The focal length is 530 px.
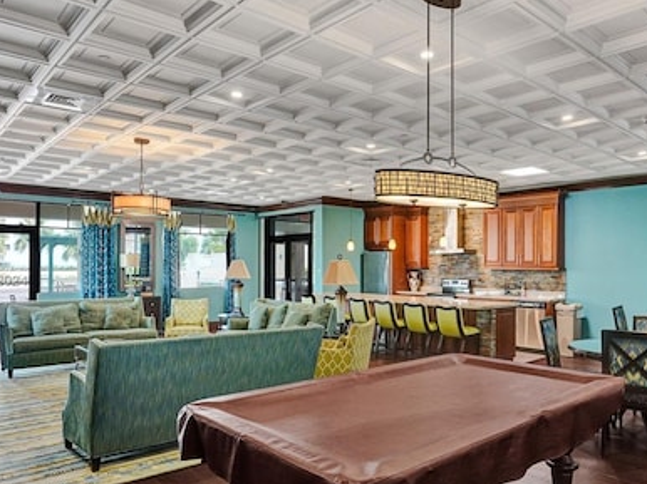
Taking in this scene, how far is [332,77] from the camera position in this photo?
4.22 metres

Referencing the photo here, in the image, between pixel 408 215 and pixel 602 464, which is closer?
pixel 602 464

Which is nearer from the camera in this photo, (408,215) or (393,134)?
(393,134)

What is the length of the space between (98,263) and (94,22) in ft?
26.6

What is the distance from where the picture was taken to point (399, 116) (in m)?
5.32

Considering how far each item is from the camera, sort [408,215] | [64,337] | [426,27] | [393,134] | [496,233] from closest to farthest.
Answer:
1. [426,27]
2. [393,134]
3. [64,337]
4. [496,233]
5. [408,215]

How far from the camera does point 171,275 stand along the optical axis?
11643mm

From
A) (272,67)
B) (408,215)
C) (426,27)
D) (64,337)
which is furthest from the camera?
(408,215)

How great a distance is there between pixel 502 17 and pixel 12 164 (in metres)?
7.35

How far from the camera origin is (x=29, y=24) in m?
3.42

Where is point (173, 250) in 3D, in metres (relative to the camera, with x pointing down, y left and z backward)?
(0.21, 3.24, -11.69)

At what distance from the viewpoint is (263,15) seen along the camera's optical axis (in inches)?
127

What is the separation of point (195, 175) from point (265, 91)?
430cm

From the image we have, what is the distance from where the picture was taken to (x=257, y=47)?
12.4 ft

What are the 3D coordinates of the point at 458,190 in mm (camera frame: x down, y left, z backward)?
(-318, -848, -3299)

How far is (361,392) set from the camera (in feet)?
9.24

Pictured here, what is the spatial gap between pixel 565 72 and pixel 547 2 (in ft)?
3.95

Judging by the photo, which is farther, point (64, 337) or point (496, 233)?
point (496, 233)

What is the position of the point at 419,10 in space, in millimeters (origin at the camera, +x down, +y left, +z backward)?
(-1334, -567, -3161)

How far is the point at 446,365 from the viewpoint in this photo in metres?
3.58

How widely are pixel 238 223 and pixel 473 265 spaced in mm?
5538

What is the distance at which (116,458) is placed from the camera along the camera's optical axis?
3.98m

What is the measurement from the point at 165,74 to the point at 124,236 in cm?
749
